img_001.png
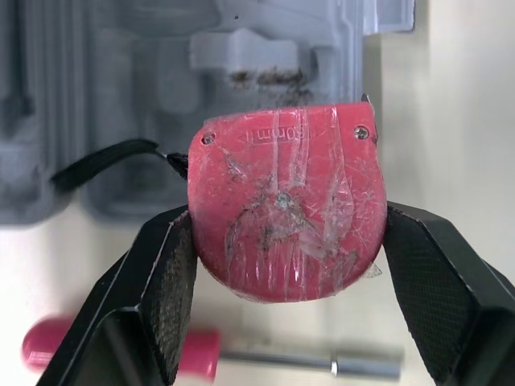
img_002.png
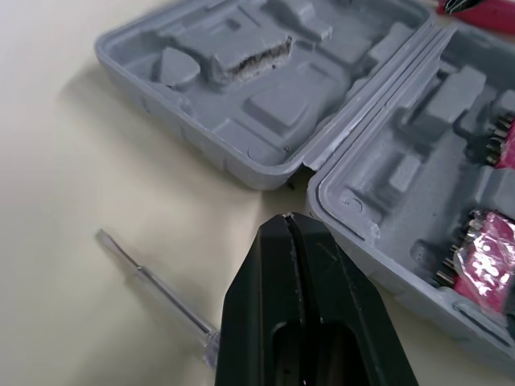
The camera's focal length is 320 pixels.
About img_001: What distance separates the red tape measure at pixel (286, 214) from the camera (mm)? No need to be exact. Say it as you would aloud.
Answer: eighty-seven millimetres
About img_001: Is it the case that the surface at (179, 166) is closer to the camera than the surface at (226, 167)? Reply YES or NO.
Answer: NO
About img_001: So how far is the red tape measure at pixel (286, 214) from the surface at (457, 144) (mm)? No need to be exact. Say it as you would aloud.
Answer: one hundred nine millimetres
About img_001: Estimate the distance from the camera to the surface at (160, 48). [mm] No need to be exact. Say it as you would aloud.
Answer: one hundred forty millimetres
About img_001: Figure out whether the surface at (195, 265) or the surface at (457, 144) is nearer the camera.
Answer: the surface at (195, 265)
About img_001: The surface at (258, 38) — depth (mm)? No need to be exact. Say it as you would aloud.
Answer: one hundred thirty-nine millimetres
